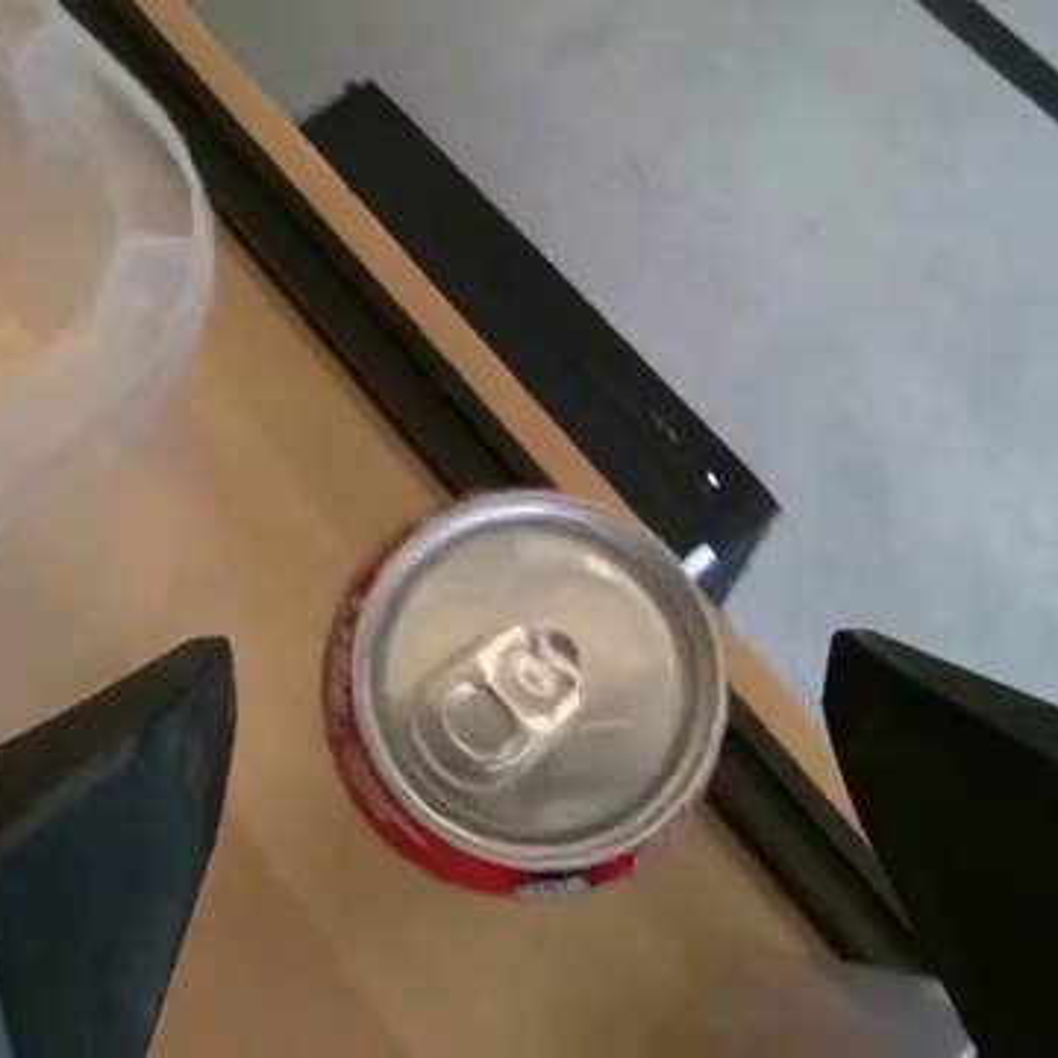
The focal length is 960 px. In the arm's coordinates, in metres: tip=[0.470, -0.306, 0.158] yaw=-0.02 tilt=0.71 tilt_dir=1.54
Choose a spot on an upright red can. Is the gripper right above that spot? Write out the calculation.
Upright red can: pixel (527, 689)
Where the gripper would land: (518, 737)
Offset right in the image ~ 0.002 m
Offset up in the image ~ 0.007 m
Image right, in the arm's axes = (cos(yaw), sin(yaw)) = (cos(-0.02), sin(-0.02)) = (1.000, -0.020)
Image up, in the arm's axes = (-sin(yaw), cos(yaw)) = (0.020, 1.000)
Move = offset right * image right + offset up * image up = 0.002 * (1.000, -0.020) + 0.007 * (0.020, 1.000) = (0.002, 0.007) m
Goal = tip + move = (0.470, -0.306) + (0.002, 0.007) = (0.472, -0.299) m
Distance to move = sqrt(0.002**2 + 0.007**2) = 0.007 m
Lined up (within 0.02 m)? 0.007 < 0.02, so yes
